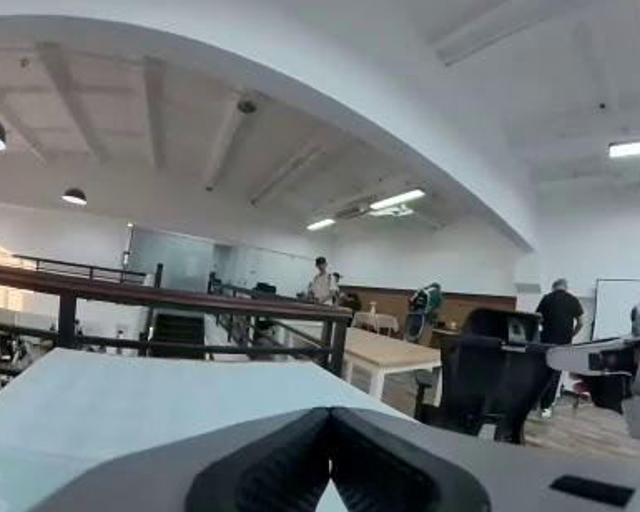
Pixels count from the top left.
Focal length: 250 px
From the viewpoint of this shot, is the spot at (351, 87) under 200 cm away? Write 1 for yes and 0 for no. 1
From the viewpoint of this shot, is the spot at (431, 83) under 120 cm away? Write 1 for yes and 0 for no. 0
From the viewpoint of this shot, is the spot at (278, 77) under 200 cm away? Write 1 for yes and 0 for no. 1
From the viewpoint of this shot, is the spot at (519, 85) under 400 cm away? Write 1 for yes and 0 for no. 1
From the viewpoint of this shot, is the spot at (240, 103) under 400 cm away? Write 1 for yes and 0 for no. 1
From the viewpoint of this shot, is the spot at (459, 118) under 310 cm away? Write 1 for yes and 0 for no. 1
